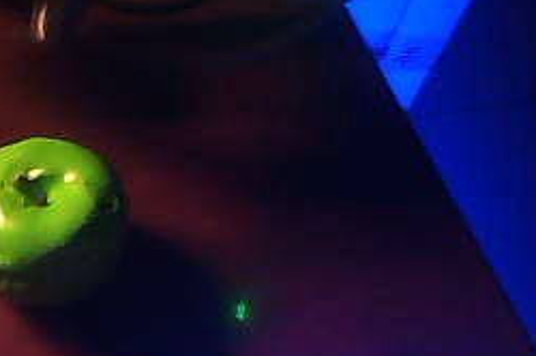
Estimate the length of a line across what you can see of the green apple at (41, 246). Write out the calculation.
Actual size ≈ 8.0 cm
Endpoints: (41, 138), (41, 305)
Apparent size = 305 - 138 = 167 px
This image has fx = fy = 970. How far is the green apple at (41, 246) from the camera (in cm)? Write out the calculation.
Depth = focal length · actual size / apparent size = 970 · 8.0 / 167 = 46.5 cm
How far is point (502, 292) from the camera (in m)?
0.548
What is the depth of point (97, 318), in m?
0.494
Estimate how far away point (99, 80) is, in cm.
59.2
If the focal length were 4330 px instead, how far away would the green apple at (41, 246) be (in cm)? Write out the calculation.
Depth = focal length · actual size / apparent size = 4330 · 8.0 / 167 = 207.4 cm
